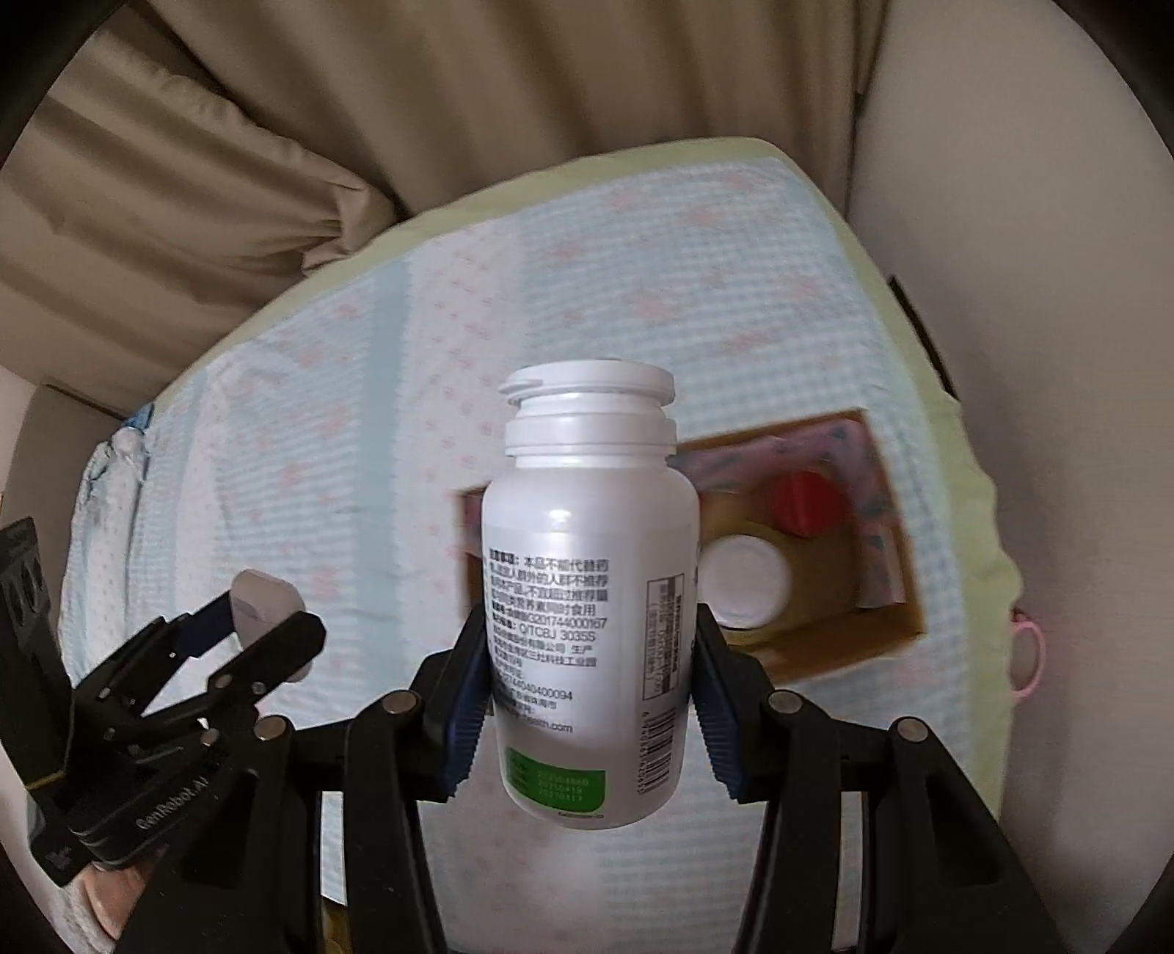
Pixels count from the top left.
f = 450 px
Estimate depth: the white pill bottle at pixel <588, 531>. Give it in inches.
~3.1 inches

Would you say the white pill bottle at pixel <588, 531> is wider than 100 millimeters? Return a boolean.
False

